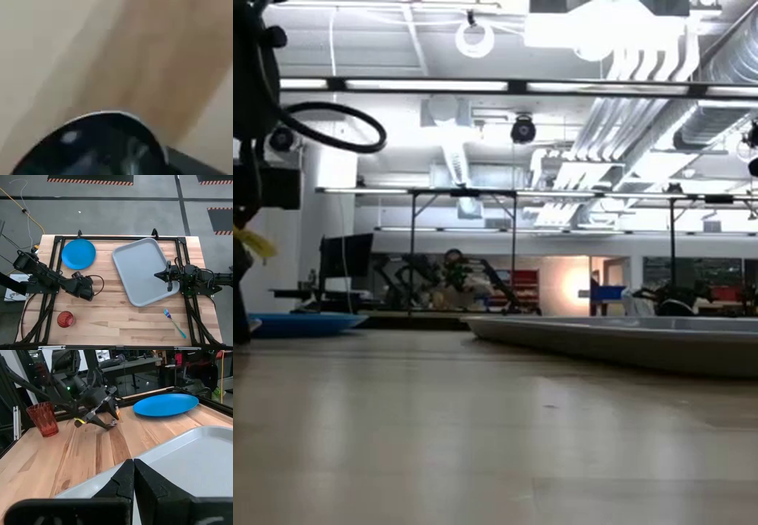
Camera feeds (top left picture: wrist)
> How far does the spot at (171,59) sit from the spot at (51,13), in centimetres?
4.2
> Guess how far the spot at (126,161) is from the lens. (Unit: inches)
3.9
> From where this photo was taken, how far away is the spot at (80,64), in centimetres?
12.8
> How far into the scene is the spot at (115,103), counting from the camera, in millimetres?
124
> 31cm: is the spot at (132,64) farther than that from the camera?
no
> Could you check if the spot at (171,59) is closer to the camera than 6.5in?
yes
